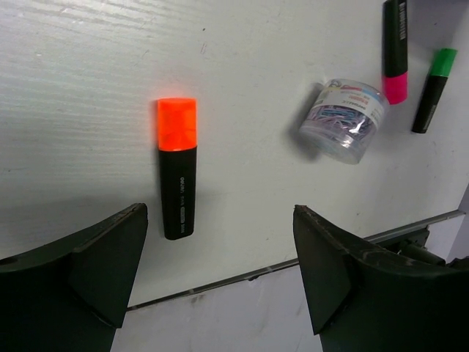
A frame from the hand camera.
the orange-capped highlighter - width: 2.5 cm
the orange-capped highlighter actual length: 10.5 cm
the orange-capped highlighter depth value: 18.4 cm
